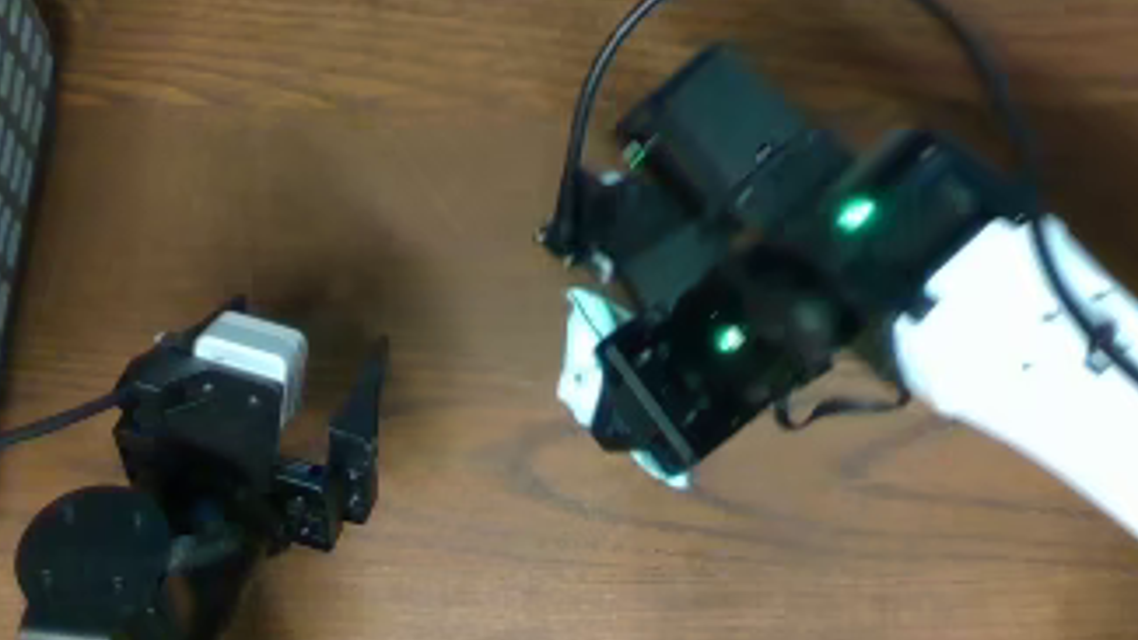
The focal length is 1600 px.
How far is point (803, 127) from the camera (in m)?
0.60
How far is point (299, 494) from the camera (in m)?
0.71
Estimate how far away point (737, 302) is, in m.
0.65
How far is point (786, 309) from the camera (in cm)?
55.1
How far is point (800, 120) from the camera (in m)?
0.60
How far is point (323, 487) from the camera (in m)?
0.71
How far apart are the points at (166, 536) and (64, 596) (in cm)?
4.2
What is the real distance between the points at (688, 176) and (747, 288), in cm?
5.3
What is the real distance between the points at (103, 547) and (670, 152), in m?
0.26
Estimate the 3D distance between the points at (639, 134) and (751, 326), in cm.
8.9
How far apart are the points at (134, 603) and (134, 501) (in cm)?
4.1
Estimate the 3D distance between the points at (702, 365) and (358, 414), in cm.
17.0
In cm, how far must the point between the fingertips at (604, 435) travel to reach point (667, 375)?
10.4
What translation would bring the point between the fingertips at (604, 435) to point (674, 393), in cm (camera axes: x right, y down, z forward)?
3.0, -3.2, -9.5
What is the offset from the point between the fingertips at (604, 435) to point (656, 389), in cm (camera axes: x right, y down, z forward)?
2.3, -3.4, -9.9
